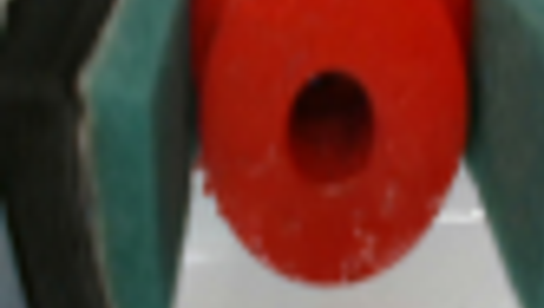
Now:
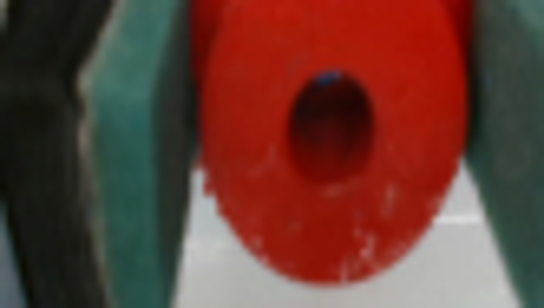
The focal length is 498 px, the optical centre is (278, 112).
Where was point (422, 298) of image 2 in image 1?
[443, 299]
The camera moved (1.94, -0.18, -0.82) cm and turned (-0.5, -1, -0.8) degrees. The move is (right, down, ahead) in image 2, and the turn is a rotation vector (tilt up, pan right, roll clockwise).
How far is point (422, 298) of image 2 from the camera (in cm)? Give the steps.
In image 1: (443, 299)
Lens distortion: too large to triangulate
Depth by eye ≈ 37.6 cm
